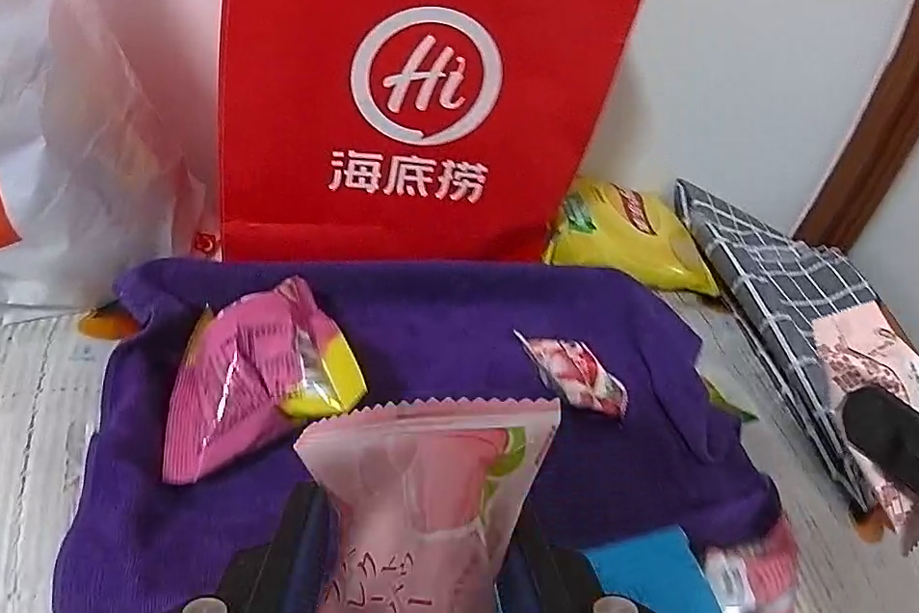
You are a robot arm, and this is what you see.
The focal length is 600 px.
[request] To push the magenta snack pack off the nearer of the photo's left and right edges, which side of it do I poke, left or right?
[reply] right
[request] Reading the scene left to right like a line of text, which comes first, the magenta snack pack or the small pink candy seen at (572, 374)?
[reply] the magenta snack pack
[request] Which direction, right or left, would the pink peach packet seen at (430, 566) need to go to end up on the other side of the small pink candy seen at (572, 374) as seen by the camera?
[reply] right
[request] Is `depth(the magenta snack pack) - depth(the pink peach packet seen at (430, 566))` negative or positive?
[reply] positive
